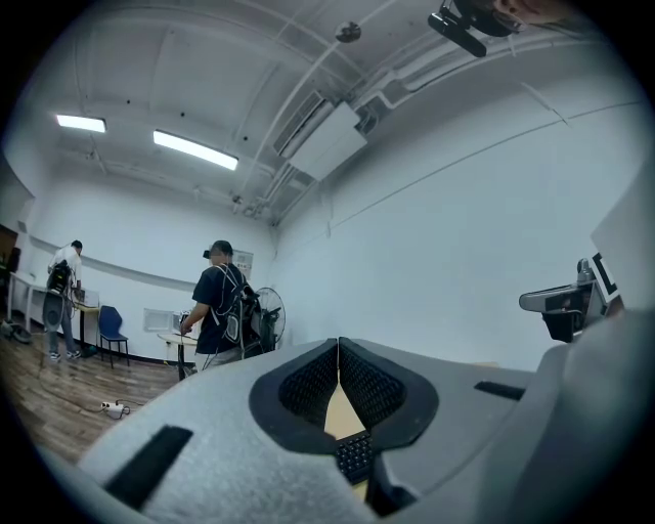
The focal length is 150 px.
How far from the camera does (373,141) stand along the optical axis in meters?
1.621

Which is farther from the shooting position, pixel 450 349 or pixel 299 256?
pixel 299 256

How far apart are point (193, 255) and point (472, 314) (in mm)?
3461

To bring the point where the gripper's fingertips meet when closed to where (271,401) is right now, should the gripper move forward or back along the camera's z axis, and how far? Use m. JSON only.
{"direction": "back", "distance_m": 0.051}

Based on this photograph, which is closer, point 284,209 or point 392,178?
point 392,178

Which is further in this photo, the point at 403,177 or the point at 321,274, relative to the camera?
the point at 321,274

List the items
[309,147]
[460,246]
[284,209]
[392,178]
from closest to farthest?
[460,246] < [392,178] < [309,147] < [284,209]

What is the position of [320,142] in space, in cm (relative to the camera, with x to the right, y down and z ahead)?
(-10.9, -128.9, 142.2)

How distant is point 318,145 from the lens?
1461 millimetres

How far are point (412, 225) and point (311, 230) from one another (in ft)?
4.668

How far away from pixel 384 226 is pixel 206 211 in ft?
9.930

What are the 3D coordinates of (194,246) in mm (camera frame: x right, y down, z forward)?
(-2320, -277, 2137)

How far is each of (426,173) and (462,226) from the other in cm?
56.6

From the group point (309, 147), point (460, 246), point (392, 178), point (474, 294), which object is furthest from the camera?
point (309, 147)

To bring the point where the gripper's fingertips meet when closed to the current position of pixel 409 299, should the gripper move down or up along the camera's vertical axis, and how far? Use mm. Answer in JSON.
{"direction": "down", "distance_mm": 209}

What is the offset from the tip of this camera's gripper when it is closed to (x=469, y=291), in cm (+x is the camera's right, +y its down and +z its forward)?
(81.3, 11.9, 62.3)

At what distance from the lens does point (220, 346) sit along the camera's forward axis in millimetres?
790

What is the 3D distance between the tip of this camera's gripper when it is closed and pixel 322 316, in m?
1.628

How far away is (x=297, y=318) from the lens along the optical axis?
2010 mm

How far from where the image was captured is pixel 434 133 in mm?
1031

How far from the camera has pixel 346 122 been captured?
1.201 m

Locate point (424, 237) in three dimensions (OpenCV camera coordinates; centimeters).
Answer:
(67.5, -17.7, 101.8)

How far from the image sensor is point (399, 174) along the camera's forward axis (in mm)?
1270

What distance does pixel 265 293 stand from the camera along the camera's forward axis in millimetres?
2017

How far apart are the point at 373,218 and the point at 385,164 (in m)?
0.638

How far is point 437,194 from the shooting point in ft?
3.218

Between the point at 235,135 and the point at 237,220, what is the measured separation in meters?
1.570
